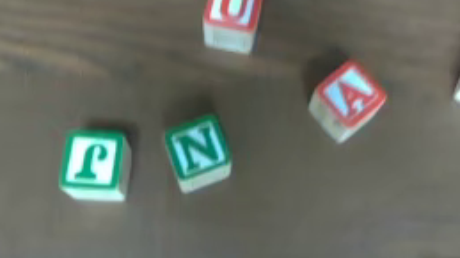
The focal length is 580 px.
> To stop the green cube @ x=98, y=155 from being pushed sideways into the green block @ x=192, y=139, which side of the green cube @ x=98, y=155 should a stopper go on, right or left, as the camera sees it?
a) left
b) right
b
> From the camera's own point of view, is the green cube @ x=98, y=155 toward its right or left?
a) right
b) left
b
